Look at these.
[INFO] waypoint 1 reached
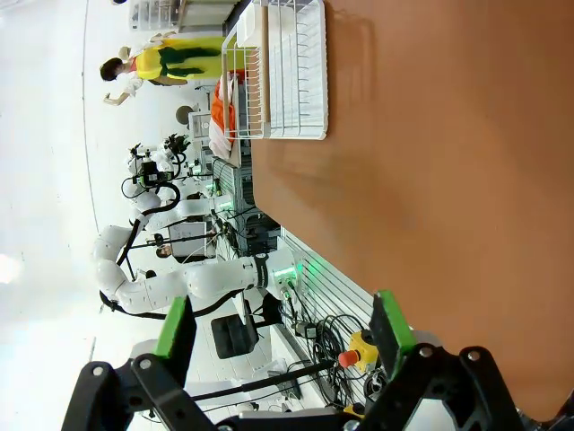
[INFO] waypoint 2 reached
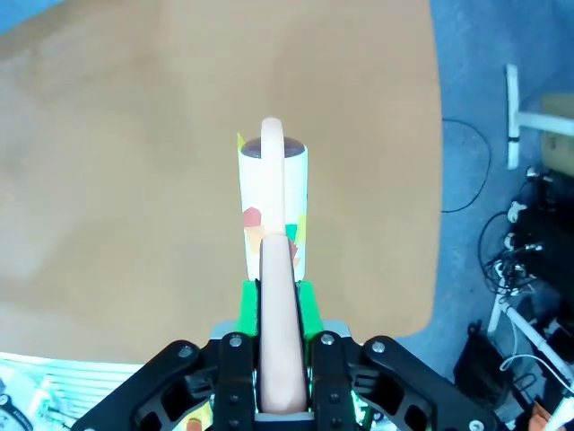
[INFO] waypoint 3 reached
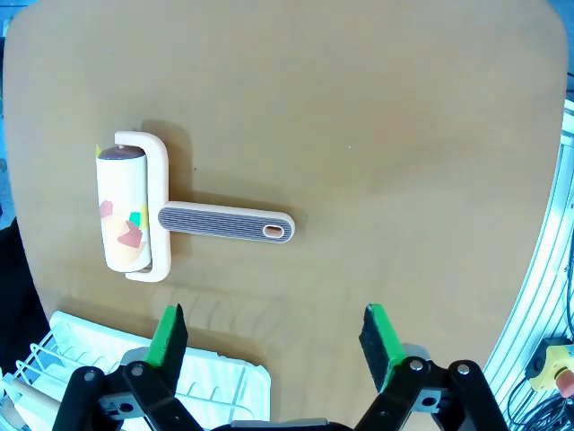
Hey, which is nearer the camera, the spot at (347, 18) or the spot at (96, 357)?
the spot at (347, 18)
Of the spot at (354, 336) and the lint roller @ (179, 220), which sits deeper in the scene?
the spot at (354, 336)
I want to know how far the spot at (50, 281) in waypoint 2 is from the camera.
~43.3 centimetres
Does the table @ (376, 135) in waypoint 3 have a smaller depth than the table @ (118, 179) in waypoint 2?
yep
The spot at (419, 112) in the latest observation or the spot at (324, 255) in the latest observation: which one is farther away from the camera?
the spot at (324, 255) in the latest observation
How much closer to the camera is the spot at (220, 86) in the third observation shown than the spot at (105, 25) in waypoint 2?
8.2 centimetres
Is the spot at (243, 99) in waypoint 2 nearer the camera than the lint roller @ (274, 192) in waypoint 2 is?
nope
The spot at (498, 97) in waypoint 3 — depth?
~20.8 centimetres
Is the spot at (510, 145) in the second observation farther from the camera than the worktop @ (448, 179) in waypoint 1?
yep
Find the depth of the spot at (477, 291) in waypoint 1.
~35.3 centimetres
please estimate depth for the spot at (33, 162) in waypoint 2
~37.0 centimetres
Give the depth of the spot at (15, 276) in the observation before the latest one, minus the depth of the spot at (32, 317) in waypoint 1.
-320.6 centimetres
